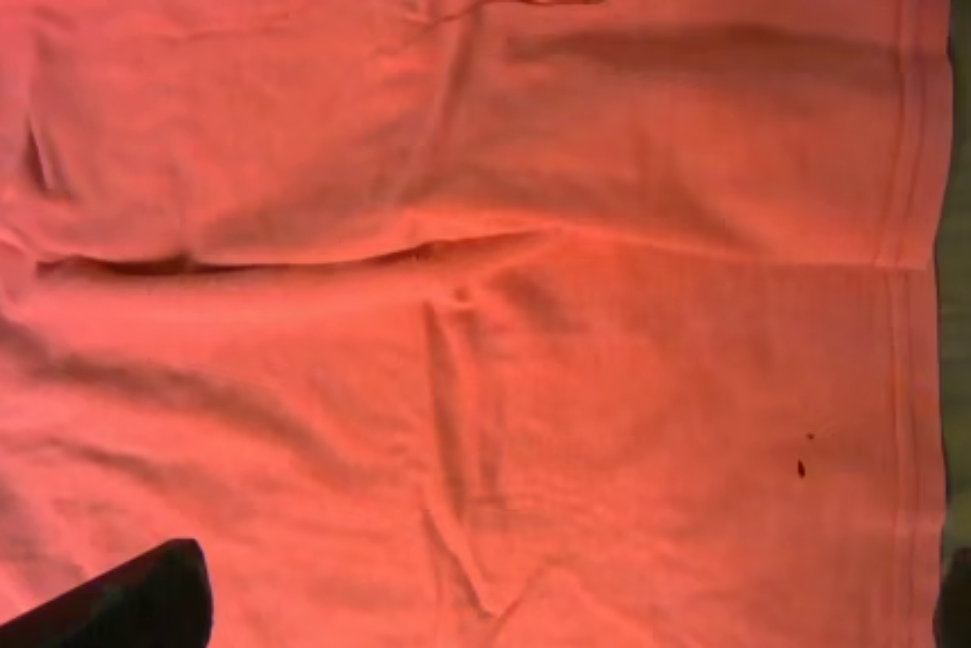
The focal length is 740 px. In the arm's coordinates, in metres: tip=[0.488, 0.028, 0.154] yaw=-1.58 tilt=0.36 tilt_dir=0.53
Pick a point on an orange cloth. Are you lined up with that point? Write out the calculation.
Orange cloth: at (421, 219)
Spot straight below the gripper: (665, 380)
Gap right in the picture ≈ -0.088 m
Gap up in the picture ≈ 0.055 m
Picture right, in the arm's axes = (cos(yaw), sin(yaw)) = (cos(-1.58), sin(-1.58)) = (-0.009, -1.000)
Picture up, in the arm's axes = (-sin(yaw), cos(yaw)) = (1.000, -0.009)
Move = gap right · picture right + gap up · picture up = -0.088 · (-0.009, -1.000) + 0.055 · (1.000, -0.009) = (0.056, 0.088) m
New position = tip + move = (0.488, 0.028) + (0.056, 0.088) = (0.544, 0.116) m
Distance to move = √(0.056² + 0.088²) = 0.104 m
Lined up (within 0.02 m)? 0.104 ≥ 0.02, so no
